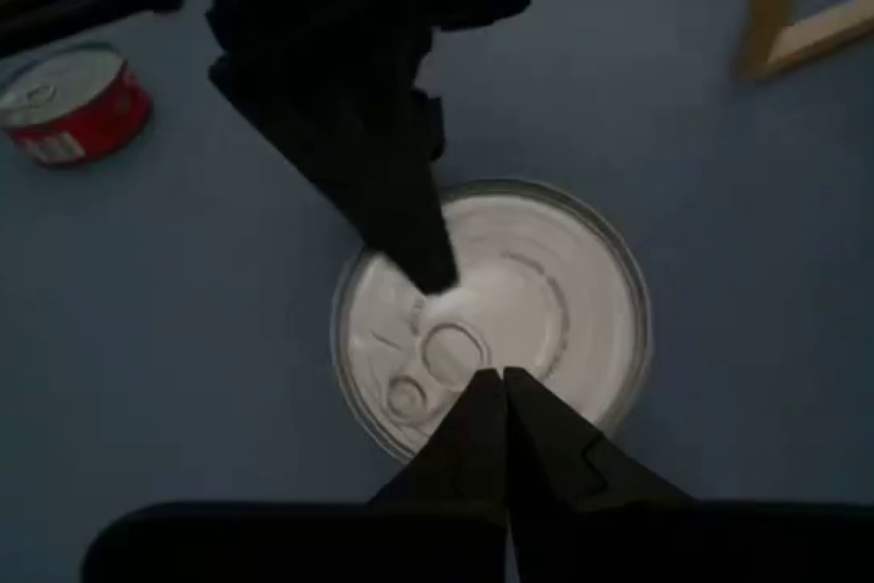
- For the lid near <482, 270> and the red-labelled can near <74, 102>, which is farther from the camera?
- the red-labelled can
